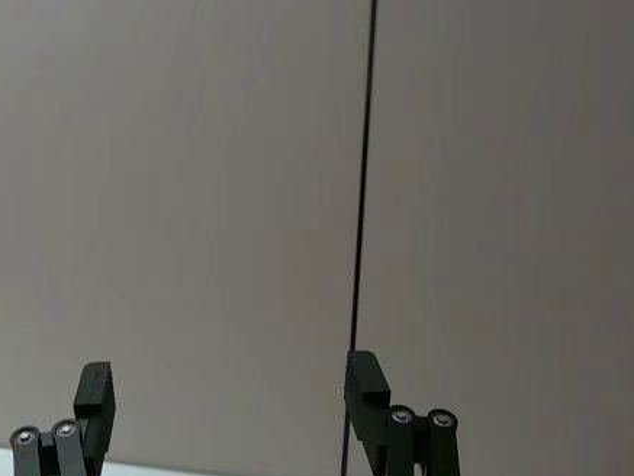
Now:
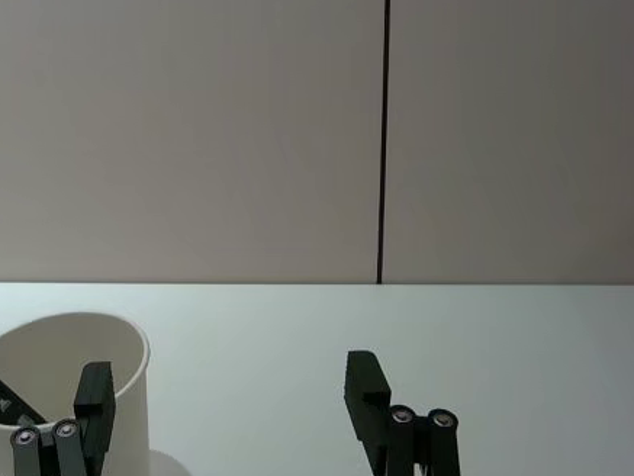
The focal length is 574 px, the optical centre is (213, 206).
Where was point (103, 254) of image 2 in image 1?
[39, 423]
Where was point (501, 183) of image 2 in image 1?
[486, 400]
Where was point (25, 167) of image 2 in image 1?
out of view
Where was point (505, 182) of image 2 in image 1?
[491, 399]
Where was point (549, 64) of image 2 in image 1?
[538, 277]
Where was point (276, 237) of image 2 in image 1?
[232, 429]
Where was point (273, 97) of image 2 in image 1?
[240, 277]
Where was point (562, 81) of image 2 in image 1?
[552, 297]
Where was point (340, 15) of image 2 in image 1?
[316, 201]
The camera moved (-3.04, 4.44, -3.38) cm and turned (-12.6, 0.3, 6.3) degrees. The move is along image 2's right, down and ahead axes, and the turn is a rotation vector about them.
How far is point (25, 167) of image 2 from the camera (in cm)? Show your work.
Match in image 1: out of view, so can't triangulate
Depth ~ 52.7 cm
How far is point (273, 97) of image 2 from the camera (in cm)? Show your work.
Match in image 1: (240, 277)
Lens distortion: small
Without the rotation = (240, 277) rotated by (12.6, -0.3, -6.3) degrees = (238, 147)
Disparity in y = 147 - 97 = 50 px
Pixels from centre = 147 - 206 = -59 px
Depth = (focal length * move down - pixels from centre * move ahead) / disparity = (574 * 4.44 - (-59) * (-3.38)) / 50 = (2548.56 - 199.42) / 50 = 2349.14 / 50 = 47.0 cm
